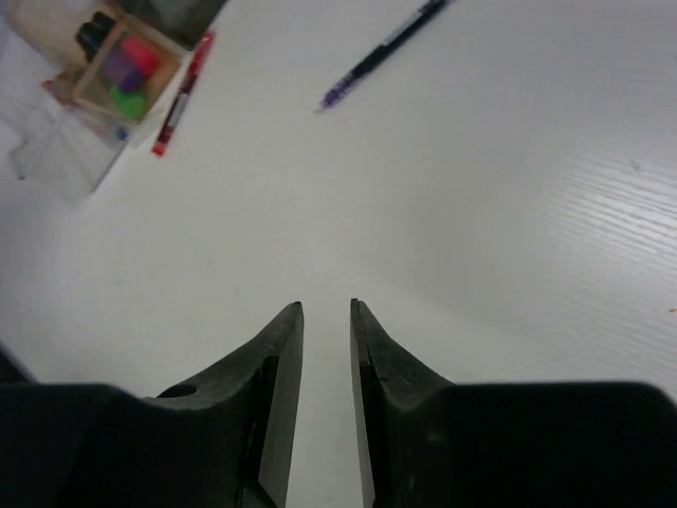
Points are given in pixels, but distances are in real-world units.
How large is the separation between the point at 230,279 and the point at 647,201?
0.269 m

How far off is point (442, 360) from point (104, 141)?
0.343 meters

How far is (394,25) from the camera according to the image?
0.286m

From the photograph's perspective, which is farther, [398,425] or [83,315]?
[83,315]

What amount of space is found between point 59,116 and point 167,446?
505 millimetres

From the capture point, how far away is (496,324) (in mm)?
236

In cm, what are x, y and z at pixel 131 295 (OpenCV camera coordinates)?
(-18.2, 3.4, 36.3)

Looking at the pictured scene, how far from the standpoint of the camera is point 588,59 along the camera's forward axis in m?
0.232

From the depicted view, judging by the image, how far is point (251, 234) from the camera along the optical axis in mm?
316

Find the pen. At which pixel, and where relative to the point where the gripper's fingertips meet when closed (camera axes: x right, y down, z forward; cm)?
(383, 54), offset (3.4, -15.7, 13.3)

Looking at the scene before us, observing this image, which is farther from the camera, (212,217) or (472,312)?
(212,217)

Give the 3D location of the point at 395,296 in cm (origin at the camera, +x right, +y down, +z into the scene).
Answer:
(3.4, 2.5, 26.3)

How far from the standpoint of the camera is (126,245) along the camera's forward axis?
0.374m

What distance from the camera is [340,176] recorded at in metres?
0.290

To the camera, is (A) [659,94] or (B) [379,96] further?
(B) [379,96]

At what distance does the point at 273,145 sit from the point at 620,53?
8.85 inches

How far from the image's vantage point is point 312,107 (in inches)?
12.04

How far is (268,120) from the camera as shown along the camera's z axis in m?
0.322
